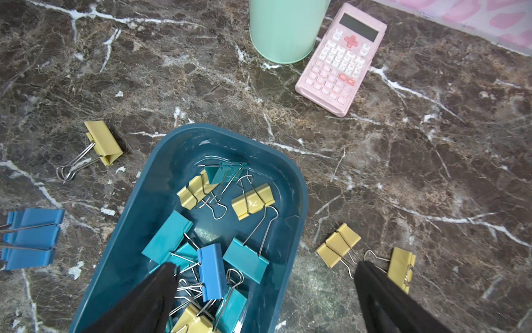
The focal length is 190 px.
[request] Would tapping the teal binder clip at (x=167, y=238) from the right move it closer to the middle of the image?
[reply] No
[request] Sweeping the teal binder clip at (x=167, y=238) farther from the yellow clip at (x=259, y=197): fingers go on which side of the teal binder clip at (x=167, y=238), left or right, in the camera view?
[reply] Right
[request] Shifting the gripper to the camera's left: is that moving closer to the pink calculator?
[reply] No
